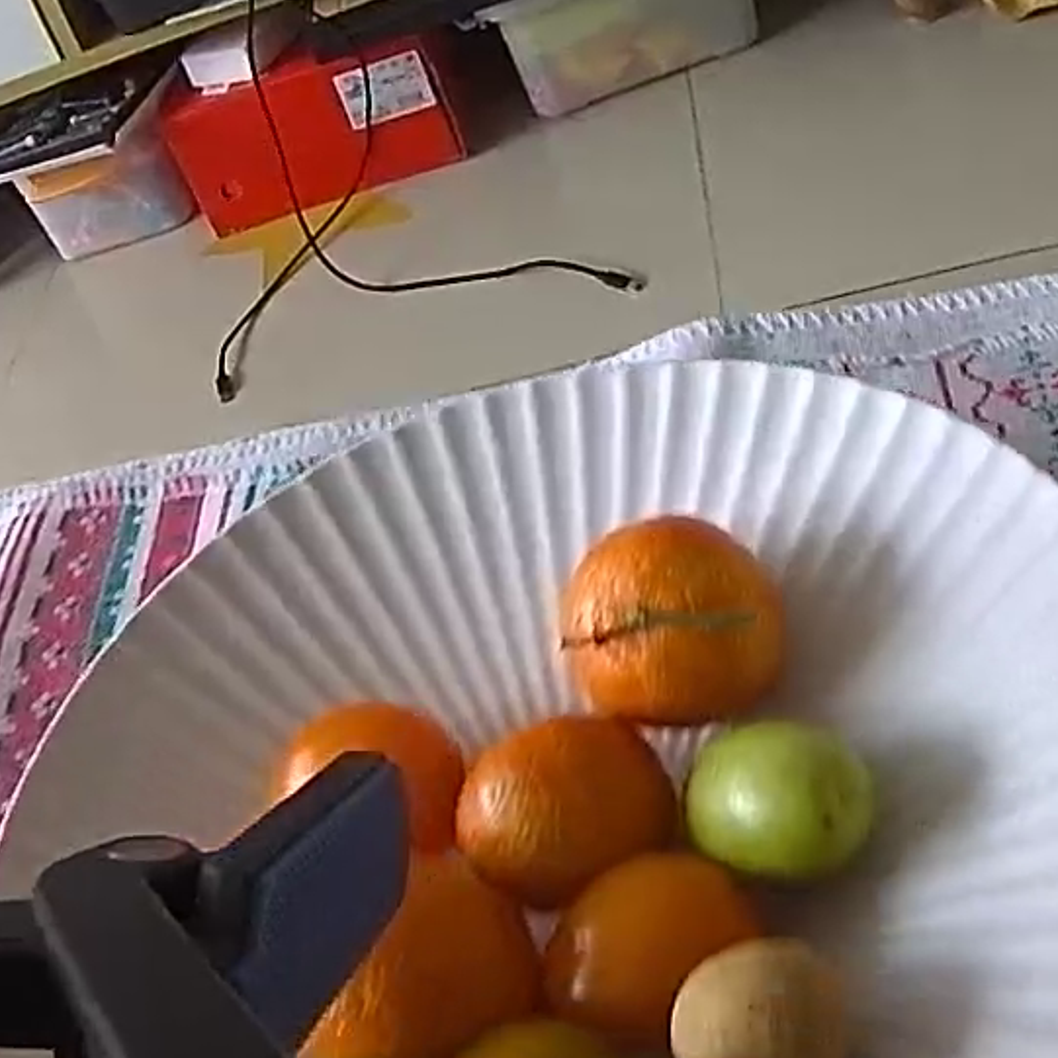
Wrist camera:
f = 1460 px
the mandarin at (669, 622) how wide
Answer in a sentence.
I'd say 38 mm.
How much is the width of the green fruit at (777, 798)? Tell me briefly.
Maybe 30 mm.
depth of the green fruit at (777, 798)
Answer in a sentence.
It's roughly 220 mm from the lens.
